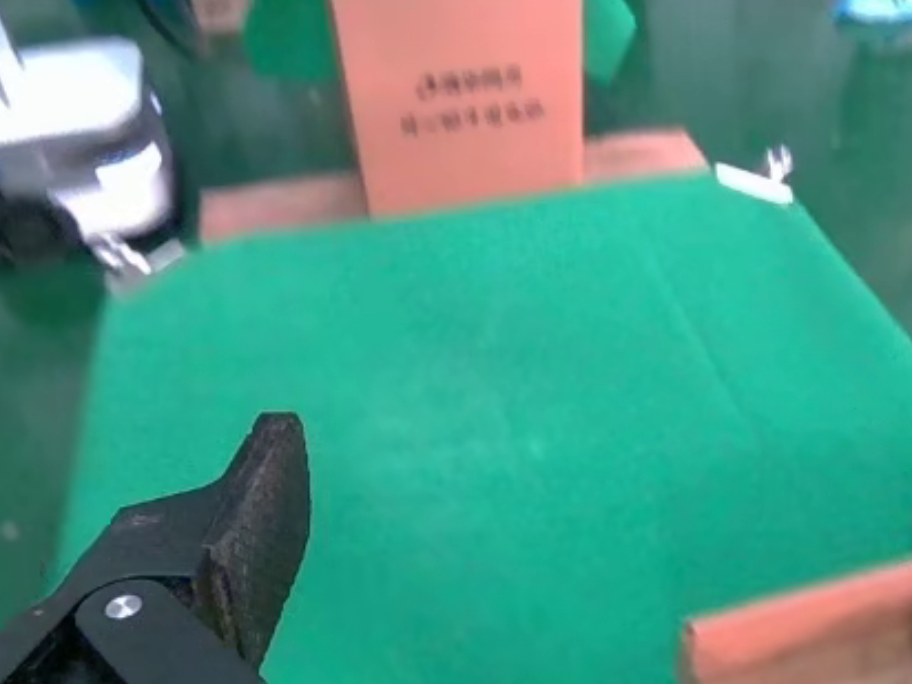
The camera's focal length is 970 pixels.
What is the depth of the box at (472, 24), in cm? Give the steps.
Actual span ≈ 39.6 cm
Endpoints: (336, 34), (581, 17)
Span in pixels = √((581 − 336)² + (34 − 17)²) = 246 px
Depth = focal length × actual span ÷ span in pixels = 970 × 39.6 ÷ 246 = 156.1 cm
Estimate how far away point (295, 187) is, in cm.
212.6
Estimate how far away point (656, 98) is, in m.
2.54
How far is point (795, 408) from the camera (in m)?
0.65
